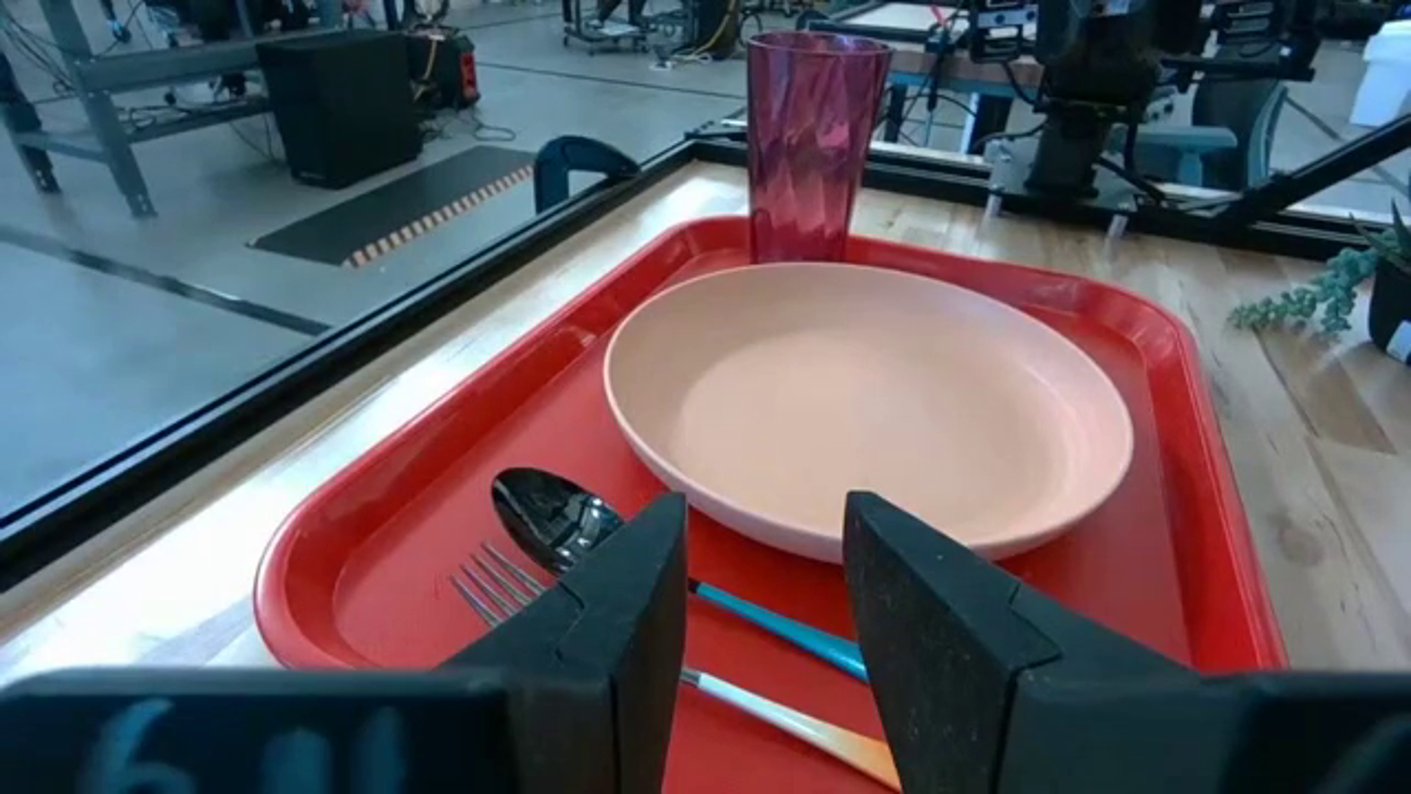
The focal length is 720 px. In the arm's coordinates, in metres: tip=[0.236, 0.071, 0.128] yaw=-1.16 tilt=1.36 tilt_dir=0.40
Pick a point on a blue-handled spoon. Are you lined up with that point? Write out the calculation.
Blue-handled spoon: at (552, 539)
Going straight down, the gripper lands: below the picture
Offset right in the picture ≈ -0.065 m
Offset up in the picture ≈ 0.113 m
Picture right, in the arm's axes = (cos(yaw), sin(yaw)) = (cos(-1.16), sin(-1.16)) = (0.399, -0.917)
Picture up, in the arm's axes = (-sin(yaw), cos(yaw)) = (0.917, 0.399)
Move = offset right × picture right + offset up × picture up = -0.065 × (0.399, -0.917) + 0.113 × (0.917, 0.399) = (0.078, 0.105) m
New position = tip + move = (0.236, 0.071) + (0.078, 0.105) = (0.314, 0.176) m
Distance to move = √(0.078² + 0.105²) = 0.131 m
Lined up (within 0.02 m)? 0.131 ≥ 0.02, so no
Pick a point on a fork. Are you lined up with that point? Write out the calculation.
Fork: at (508, 585)
Going straight down, the gripper lands: below the picture
Offset right in the picture ≈ -0.085 m
Offset up in the picture ≈ 0.115 m
Picture right, in the arm's axes = (cos(yaw), sin(yaw)) = (cos(-1.16), sin(-1.16)) = (0.399, -0.917)
Picture up, in the arm's axes = (-sin(yaw), cos(yaw)) = (0.917, 0.399)
Move = offset right × picture right + offset up × picture up = -0.085 × (0.399, -0.917) + 0.115 × (0.917, 0.399) = (0.072, 0.124) m
New position = tip + move = (0.236, 0.071) + (0.072, 0.124) = (0.308, 0.195) m
Distance to move = √(0.072² + 0.124²) = 0.143 m
Lined up (within 0.02 m)? 0.143 ≥ 0.02, so no
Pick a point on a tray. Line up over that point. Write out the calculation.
Tray: at (1154, 565)
Going straight down, the gripper lands: below the picture
Offset right in the picture ≈ 0.181 m
Offset up in the picture ≈ 0.134 m
Picture right, in the arm's axes = (cos(yaw), sin(yaw)) = (cos(-1.16), sin(-1.16)) = (0.399, -0.917)
Picture up, in the arm's axes = (-sin(yaw), cos(yaw)) = (0.917, 0.399)
Move = offset right × picture right + offset up × picture up = 0.181 × (0.399, -0.917) + 0.134 × (0.917, 0.399) = (0.195, -0.113) m
New position = tip + move = (0.236, 0.071) + (0.195, -0.113) = (0.431, -0.042) m
Distance to move = √(0.195² + (-0.113)²) = 0.225 m
Lined up to begin with (within 0.02 m)? 0.225 ≥ 0.02, so no
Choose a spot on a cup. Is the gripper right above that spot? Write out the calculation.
Cup: at (816, 69)
Going straight down, the gripper lands: below the picture
Offset right in the picture ≈ 0.050 m
Offset up in the picture ≈ 0.359 m
Picture right, in the arm's axes = (cos(yaw), sin(yaw)) = (cos(-1.16), sin(-1.16)) = (0.399, -0.917)
Picture up, in the arm's axes = (-sin(yaw), cos(yaw)) = (0.917, 0.399)
Move = offset right × picture right + offset up × picture up = 0.050 × (0.399, -0.917) + 0.359 × (0.917, 0.399) = (0.349, 0.097) m
New position = tip + move = (0.236, 0.071) + (0.349, 0.097) = (0.585, 0.168) m
Distance to move = √(0.349² + 0.097²) = 0.362 m
Lined up (within 0.02 m)? 0.362 ≥ 0.02, so no
